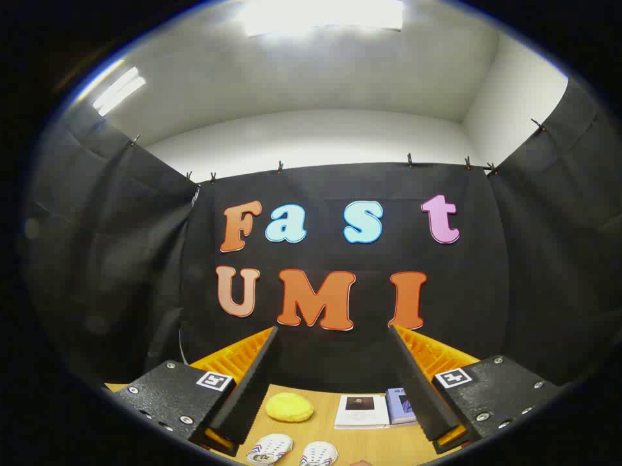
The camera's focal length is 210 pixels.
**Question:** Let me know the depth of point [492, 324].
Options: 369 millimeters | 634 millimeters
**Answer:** 634 millimeters

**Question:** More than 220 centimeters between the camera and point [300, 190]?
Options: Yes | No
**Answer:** No

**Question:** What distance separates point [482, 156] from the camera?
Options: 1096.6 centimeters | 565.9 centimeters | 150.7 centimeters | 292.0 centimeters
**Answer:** 150.7 centimeters

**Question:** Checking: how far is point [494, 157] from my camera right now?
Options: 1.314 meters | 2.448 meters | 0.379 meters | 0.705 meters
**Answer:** 1.314 meters

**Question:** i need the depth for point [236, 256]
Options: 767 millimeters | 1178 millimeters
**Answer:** 1178 millimeters

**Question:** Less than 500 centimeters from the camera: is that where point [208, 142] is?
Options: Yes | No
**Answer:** Yes

